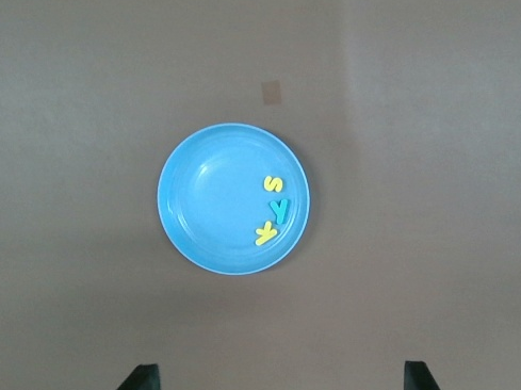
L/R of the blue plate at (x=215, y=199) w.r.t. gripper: left
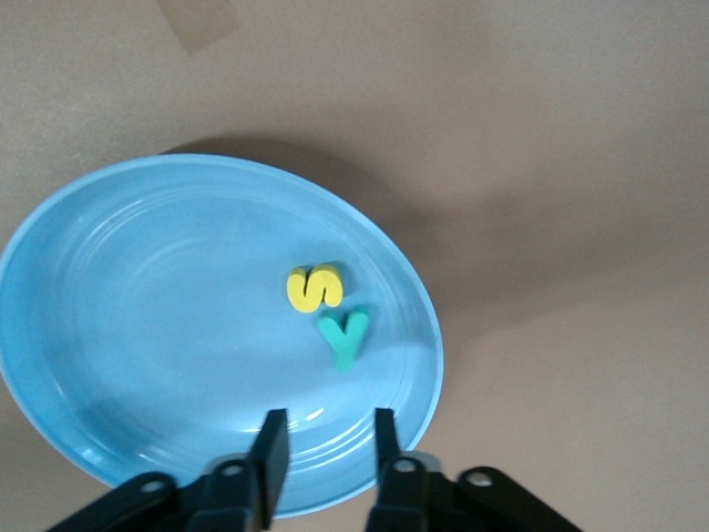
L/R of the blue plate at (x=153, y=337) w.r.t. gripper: left
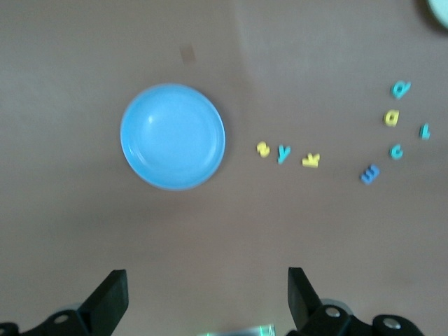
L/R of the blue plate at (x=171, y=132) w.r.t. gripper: left
